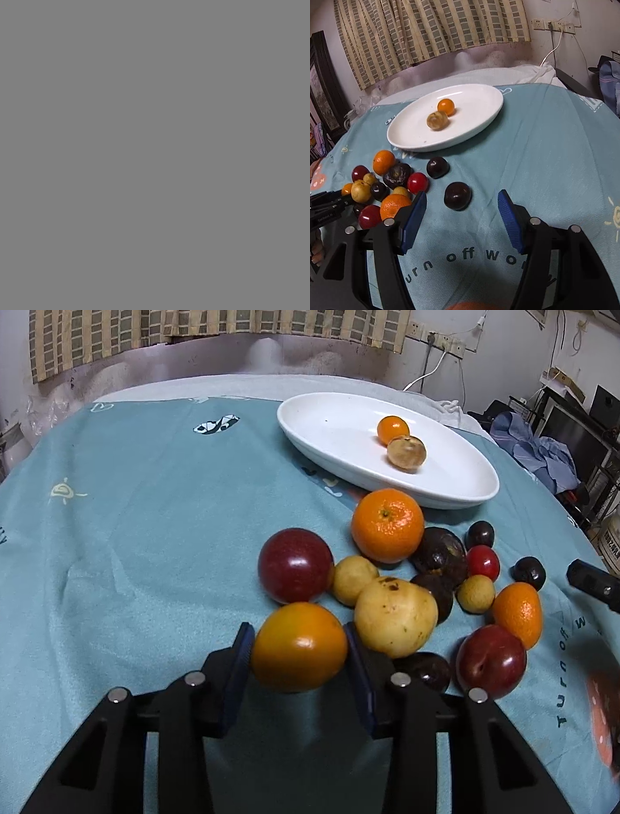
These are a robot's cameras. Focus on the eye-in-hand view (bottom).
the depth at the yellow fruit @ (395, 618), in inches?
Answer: Around 3.9 inches.
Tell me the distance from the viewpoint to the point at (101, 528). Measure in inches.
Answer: Around 5.8 inches.
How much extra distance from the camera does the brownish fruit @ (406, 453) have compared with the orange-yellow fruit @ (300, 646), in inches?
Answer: Around 5.5 inches.
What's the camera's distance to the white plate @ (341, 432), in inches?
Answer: Around 11.3 inches.
